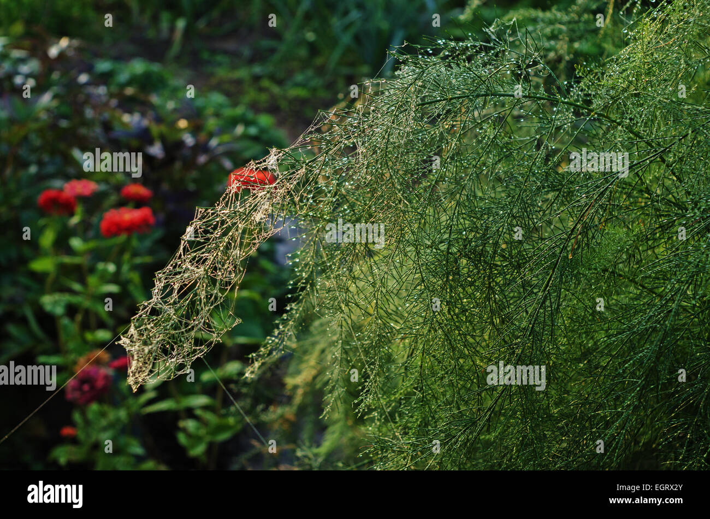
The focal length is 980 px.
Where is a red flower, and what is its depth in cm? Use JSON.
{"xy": [126, 220], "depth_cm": 124.0}
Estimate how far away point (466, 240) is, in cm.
80.1
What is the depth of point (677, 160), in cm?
78.8
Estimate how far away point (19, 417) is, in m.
1.31
